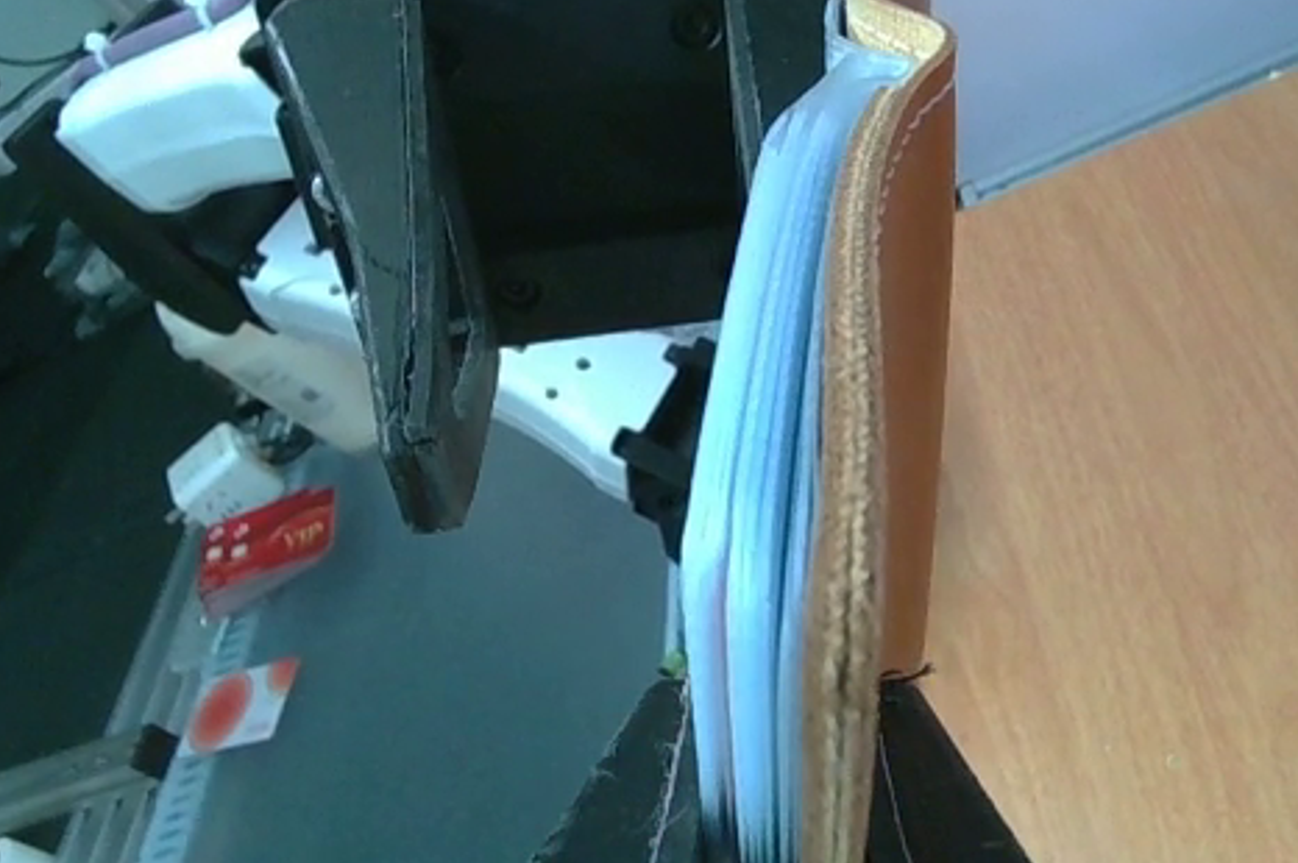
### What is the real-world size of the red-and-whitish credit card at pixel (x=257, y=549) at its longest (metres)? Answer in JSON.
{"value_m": 0.109}

